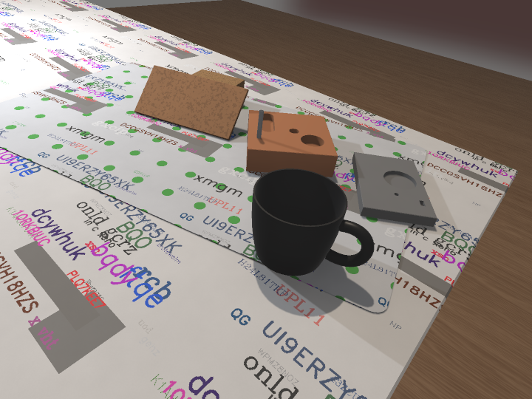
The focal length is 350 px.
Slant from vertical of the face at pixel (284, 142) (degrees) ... 90
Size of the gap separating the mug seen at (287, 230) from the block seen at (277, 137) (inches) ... 3
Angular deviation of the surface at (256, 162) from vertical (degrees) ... 0
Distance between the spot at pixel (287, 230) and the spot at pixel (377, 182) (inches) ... 8
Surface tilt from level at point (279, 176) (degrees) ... 89
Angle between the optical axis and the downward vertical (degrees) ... 52
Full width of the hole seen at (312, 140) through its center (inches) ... 1
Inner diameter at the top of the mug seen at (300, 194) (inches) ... 3
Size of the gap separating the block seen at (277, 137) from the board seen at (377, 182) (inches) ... 1
